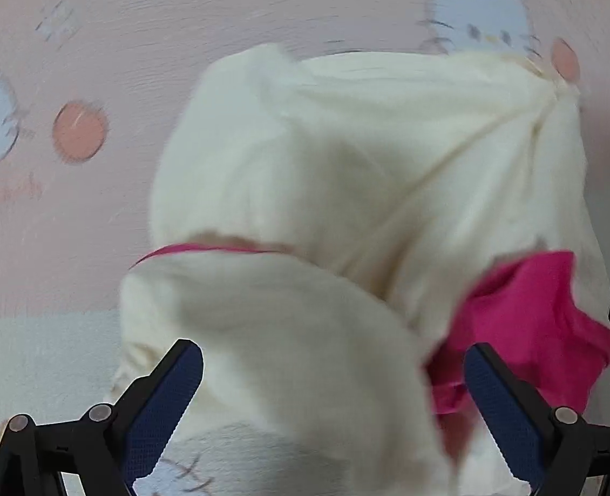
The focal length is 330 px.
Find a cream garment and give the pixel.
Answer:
(336, 181)

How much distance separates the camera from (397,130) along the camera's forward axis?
0.24 meters

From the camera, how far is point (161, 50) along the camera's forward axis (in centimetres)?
23.7

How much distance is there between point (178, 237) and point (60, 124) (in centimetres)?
17.4

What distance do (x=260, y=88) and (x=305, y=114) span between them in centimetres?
4.4

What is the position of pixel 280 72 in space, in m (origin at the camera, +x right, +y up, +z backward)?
(-0.022, 0.140, -0.240)

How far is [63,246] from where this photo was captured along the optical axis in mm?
219

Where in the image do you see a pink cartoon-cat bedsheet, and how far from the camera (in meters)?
(120, 40), 0.228 meters

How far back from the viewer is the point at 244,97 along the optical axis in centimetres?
24.0

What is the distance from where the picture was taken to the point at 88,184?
22.9 cm

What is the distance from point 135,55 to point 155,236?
0.550 feet

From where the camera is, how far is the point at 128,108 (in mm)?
239

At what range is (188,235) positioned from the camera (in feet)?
0.74

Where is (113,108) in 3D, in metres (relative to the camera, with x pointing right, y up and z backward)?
(-0.170, 0.119, -0.238)

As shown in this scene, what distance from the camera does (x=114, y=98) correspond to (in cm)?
23.8

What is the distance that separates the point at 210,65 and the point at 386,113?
0.497 ft
